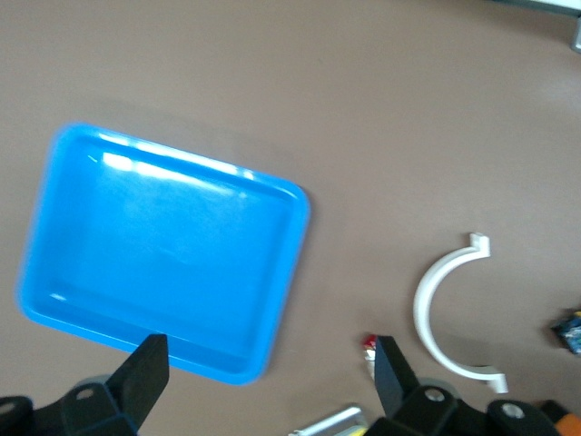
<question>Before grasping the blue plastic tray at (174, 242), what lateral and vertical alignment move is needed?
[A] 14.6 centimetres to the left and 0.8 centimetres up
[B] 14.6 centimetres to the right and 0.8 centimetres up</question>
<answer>[A]</answer>
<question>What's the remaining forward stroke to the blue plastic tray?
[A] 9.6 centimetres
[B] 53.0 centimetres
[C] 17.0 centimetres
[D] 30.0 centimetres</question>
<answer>[D]</answer>
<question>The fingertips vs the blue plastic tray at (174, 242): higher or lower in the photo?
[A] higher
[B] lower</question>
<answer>[B]</answer>
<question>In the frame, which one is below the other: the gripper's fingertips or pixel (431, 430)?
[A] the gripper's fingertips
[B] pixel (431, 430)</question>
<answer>[B]</answer>
